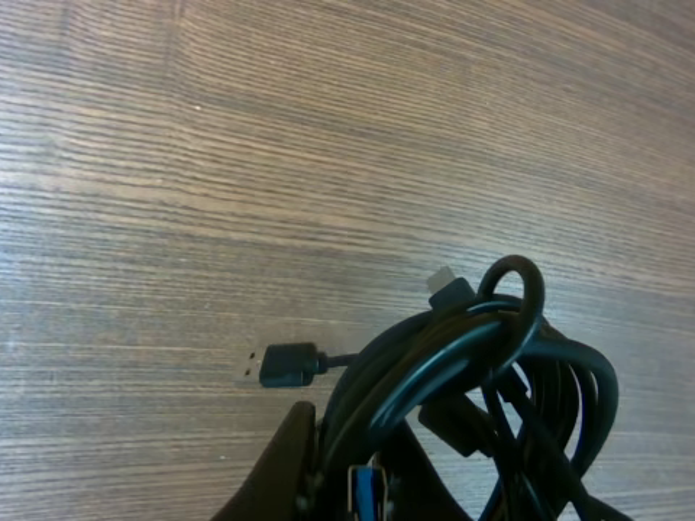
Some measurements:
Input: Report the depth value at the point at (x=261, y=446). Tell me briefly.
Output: The point at (x=261, y=446) is at a depth of 7.7 inches.
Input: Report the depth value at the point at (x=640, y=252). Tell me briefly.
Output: The point at (x=640, y=252) is at a depth of 10.7 inches.
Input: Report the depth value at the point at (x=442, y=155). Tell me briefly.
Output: The point at (x=442, y=155) is at a depth of 8.9 inches.
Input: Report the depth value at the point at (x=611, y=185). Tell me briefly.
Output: The point at (x=611, y=185) is at a depth of 10.4 inches.
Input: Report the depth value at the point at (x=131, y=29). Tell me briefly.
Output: The point at (x=131, y=29) is at a depth of 7.0 inches.
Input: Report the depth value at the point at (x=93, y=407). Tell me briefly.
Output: The point at (x=93, y=407) is at a depth of 6.8 inches.
